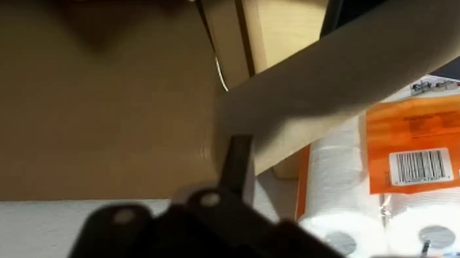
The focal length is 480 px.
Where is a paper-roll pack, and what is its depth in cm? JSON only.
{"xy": [339, 210], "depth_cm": 51.5}
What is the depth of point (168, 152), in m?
0.81
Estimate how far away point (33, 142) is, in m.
0.83
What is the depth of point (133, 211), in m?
0.11
